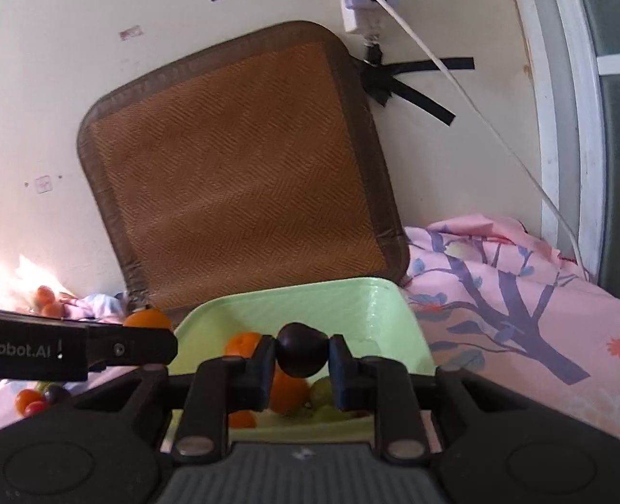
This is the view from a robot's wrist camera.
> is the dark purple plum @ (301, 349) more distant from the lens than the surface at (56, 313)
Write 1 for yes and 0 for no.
0
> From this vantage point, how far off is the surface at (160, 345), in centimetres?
The depth is 14.9 cm.
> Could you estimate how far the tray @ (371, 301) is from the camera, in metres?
It's about 0.290 m away.
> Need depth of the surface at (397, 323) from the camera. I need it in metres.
Close to 0.242 m.
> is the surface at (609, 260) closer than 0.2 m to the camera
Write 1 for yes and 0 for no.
0
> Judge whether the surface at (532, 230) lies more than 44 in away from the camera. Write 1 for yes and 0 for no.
0
